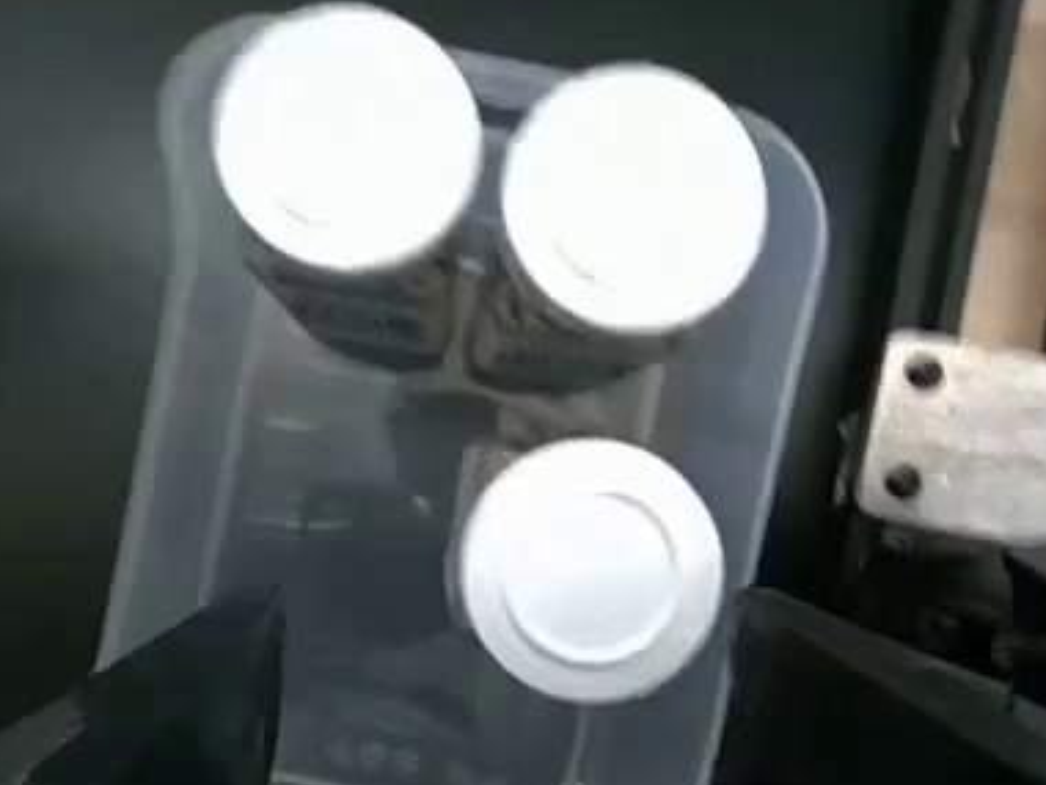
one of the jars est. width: 4.3 cm
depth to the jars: 14.7 cm
